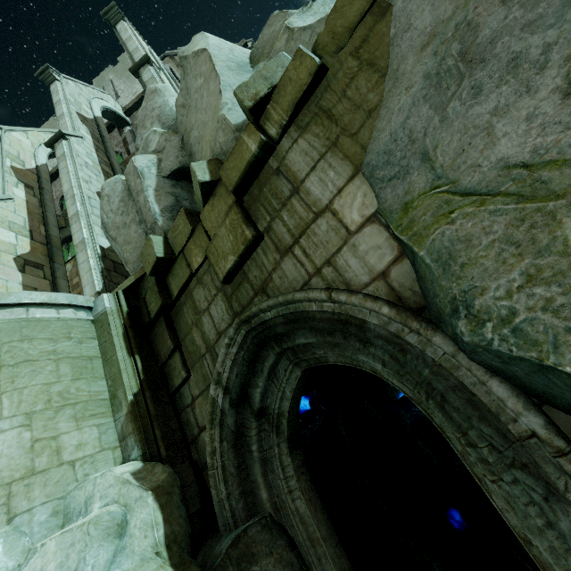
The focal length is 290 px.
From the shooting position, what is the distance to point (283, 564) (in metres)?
3.60

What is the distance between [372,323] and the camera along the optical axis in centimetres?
284

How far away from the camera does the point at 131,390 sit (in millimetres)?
4629

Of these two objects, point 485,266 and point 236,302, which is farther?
point 236,302

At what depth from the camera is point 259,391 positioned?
422 cm

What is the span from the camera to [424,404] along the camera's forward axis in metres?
3.06

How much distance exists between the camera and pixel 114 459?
4152mm

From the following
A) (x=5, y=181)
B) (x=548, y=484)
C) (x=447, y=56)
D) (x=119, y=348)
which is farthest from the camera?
(x=5, y=181)

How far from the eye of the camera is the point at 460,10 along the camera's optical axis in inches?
88.2

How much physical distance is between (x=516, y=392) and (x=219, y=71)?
603 centimetres

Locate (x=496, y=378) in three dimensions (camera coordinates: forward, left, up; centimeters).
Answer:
(204, -151, -67)

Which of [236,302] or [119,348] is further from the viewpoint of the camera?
[119,348]

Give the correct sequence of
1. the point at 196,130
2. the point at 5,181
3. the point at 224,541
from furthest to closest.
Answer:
the point at 5,181
the point at 196,130
the point at 224,541

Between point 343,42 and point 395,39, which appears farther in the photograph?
point 343,42

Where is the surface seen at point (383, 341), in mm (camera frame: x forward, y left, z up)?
(2715, -929, -530)

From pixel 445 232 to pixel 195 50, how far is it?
6432mm

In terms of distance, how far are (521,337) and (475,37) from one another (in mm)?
2200

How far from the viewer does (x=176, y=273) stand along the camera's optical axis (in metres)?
5.13

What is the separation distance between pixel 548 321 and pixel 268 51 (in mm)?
6065

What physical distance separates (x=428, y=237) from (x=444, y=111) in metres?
1.03

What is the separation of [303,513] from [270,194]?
445 cm

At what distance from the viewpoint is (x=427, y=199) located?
233 cm

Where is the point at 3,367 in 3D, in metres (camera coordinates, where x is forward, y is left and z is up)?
(4.00, 3.95, -1.14)
